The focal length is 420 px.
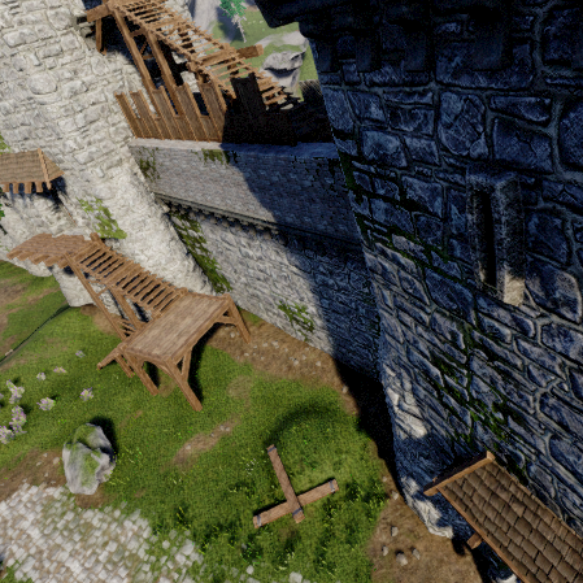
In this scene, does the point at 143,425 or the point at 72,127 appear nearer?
the point at 72,127

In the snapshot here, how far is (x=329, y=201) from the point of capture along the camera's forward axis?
11545 mm

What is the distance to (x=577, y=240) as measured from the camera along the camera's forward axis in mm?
3993

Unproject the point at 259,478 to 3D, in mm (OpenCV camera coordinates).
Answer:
(-1093, 6677, 16177)

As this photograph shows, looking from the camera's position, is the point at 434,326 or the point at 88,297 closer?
the point at 434,326

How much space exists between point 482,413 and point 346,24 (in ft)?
22.8

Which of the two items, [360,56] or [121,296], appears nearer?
[360,56]

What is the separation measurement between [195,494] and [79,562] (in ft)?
13.8

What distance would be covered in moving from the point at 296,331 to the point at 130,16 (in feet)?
49.3

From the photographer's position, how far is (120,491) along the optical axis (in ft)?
58.5

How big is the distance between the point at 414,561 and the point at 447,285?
32.6 ft

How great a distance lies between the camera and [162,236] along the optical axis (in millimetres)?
21628

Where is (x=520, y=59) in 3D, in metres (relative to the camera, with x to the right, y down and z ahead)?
(2.11, -2.15, 3.46)

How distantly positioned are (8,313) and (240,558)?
27801mm

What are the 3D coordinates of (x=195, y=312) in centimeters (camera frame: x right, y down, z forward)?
(-438, 84, 2000)

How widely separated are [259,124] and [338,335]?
29.3 feet

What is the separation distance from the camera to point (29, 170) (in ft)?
68.1

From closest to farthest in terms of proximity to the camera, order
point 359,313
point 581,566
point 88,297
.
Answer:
point 581,566
point 359,313
point 88,297

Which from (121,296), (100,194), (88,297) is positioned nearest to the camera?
(100,194)

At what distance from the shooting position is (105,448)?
1919 centimetres

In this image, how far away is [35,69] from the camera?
16755 millimetres

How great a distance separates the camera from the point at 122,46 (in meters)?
19.3

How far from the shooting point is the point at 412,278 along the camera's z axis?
7410mm
